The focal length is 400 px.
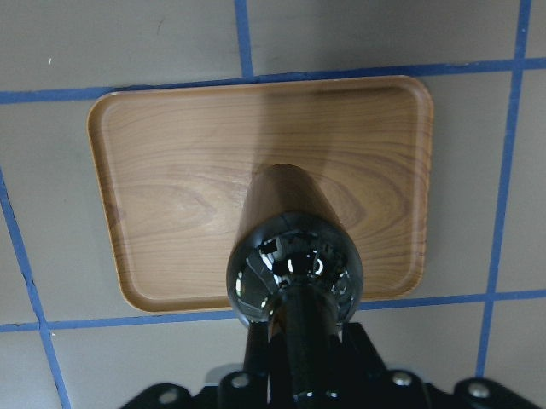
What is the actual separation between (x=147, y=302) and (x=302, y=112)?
255mm

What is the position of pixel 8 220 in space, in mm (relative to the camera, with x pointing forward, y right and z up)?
(387, -261, -14)

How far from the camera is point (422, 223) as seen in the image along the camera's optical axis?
15.71 inches

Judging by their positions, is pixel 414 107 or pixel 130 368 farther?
pixel 130 368

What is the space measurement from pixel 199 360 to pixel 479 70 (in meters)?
0.412

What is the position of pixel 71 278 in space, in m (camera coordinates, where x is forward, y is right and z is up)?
(0.410, -0.212, -0.075)

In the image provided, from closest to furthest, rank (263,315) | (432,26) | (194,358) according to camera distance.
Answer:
(263,315) < (432,26) < (194,358)

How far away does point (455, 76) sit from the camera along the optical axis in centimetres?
35.7

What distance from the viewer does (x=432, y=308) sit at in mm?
435

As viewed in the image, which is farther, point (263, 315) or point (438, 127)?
point (438, 127)

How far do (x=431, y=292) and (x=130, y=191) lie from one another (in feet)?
1.085

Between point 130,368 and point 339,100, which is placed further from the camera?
point 130,368

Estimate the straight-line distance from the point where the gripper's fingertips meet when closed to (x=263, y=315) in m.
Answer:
0.039

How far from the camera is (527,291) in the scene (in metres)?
0.433

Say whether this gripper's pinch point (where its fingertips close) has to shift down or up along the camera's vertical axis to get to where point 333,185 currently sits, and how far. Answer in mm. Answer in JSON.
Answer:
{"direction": "up", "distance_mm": 78}

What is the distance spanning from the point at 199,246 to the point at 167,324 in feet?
0.332

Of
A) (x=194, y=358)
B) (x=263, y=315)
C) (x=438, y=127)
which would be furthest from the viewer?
(x=194, y=358)

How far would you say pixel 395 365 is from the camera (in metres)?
0.453

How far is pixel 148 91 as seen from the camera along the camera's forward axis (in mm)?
352

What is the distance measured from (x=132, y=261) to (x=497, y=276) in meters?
0.386

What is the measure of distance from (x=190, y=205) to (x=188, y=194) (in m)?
0.011

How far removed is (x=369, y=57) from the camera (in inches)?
13.75

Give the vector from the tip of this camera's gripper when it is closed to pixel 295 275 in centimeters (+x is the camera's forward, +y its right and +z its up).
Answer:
(3.1, -0.3, 2.4)

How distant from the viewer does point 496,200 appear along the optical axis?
0.397 metres

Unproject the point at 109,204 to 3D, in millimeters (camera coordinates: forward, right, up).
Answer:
(383, -161, 1)

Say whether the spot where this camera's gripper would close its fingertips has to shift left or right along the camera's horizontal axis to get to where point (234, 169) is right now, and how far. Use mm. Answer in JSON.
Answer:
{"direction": "left", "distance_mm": 52}

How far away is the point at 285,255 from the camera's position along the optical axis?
0.645ft
